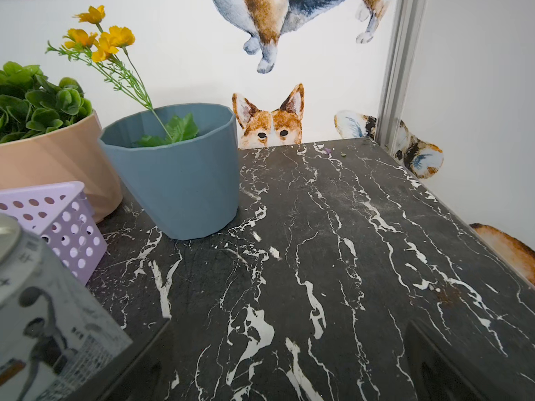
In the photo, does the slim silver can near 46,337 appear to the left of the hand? Yes
